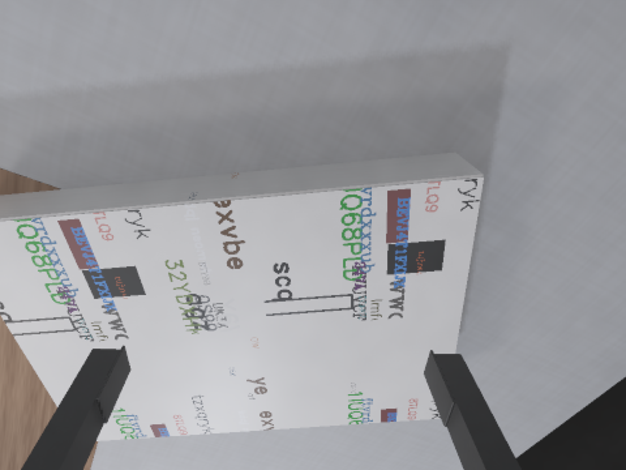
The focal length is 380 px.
lateral/vertical alignment correction for the point at (209, 226)
Use cm. Count right and down as positive.
-3.1, -2.3
Align with the book: left or right?
left
Estimate the camera's range to the point at (368, 462). Use cm.
30.7
Would a 3 cm advance of the TCP along its approach vector fall short of the book? Return a boolean.
True
How far is it, along the gripper's heading, from the fingertips to the point at (209, 226)? Use cm.
5.4
For the next grasp on the point at (368, 462), shift left or shift right?
right
Up or down in my own frame, to aim at the point at (368, 462)?
down
